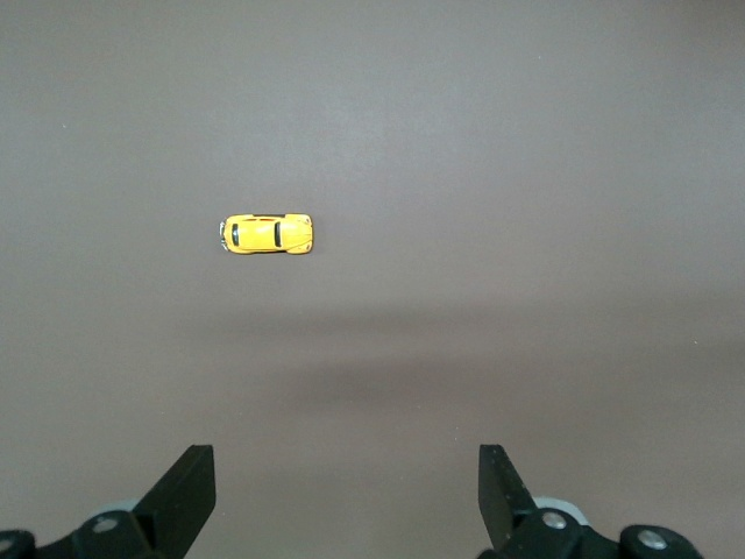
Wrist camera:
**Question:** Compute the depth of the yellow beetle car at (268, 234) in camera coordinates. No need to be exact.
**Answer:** Maybe 53 cm.

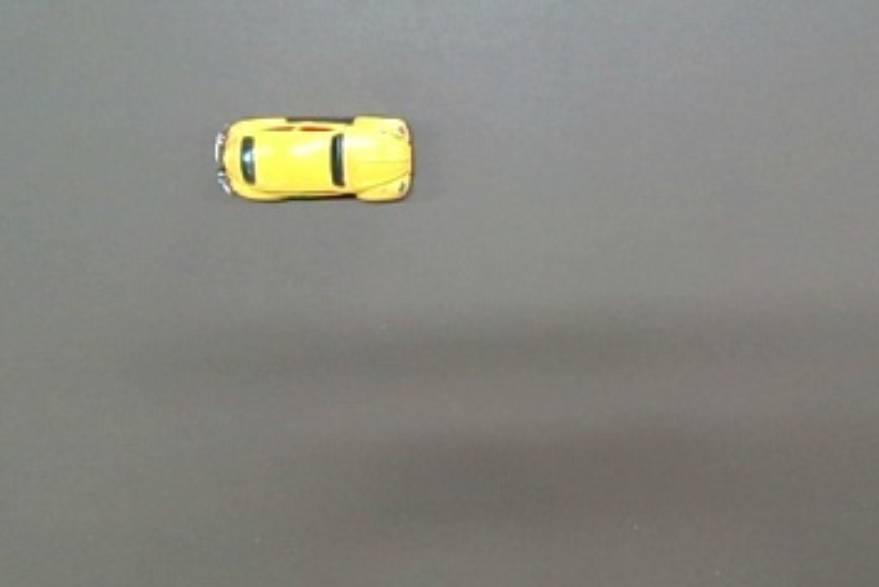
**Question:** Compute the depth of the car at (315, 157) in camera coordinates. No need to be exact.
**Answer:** Maybe 53 cm.

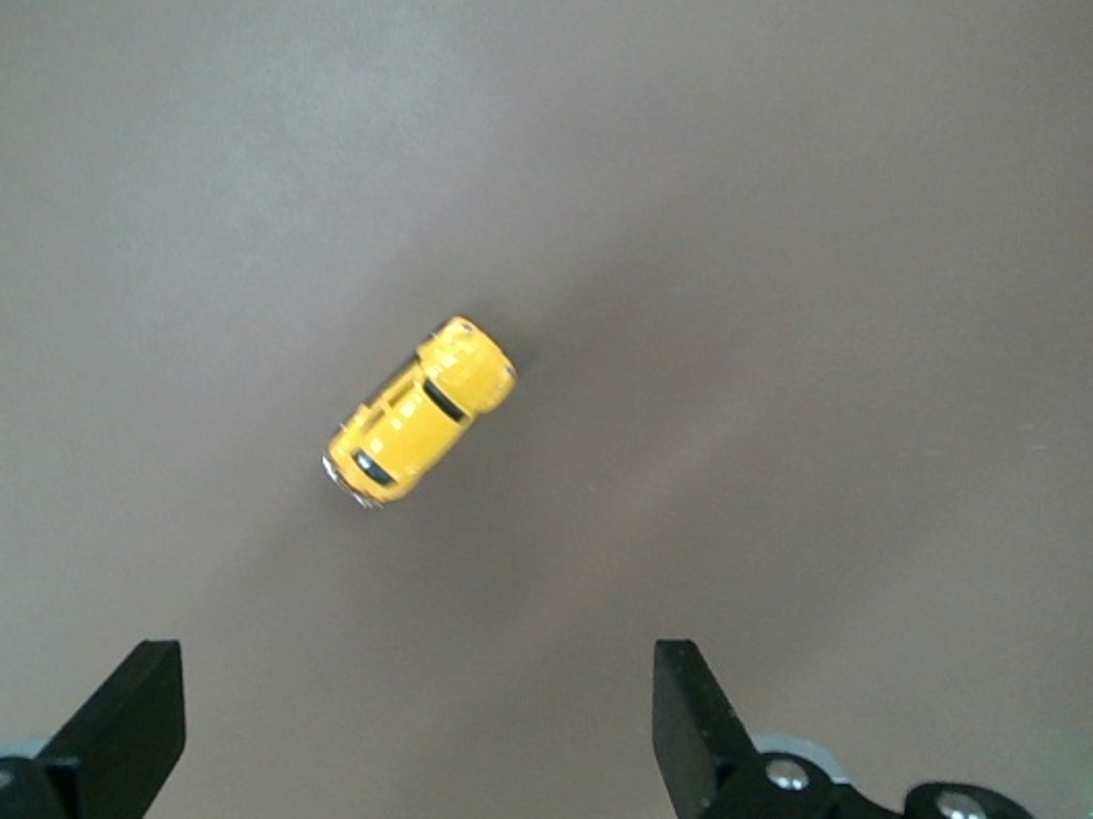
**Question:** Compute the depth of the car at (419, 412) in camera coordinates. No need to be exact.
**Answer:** Maybe 40 cm.

